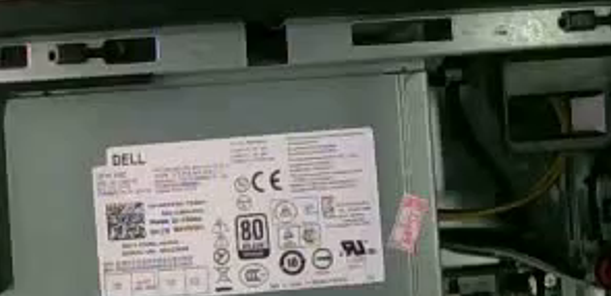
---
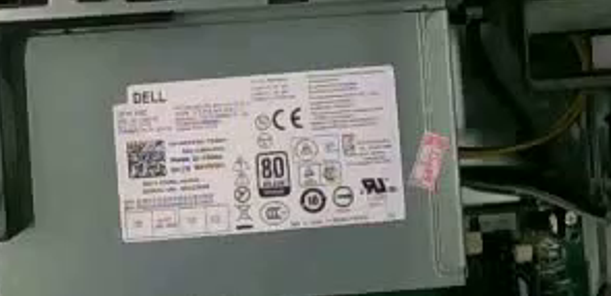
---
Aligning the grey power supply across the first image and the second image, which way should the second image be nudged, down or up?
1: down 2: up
1
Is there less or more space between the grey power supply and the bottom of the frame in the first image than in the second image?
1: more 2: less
2
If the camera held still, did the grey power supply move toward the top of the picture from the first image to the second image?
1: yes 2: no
1
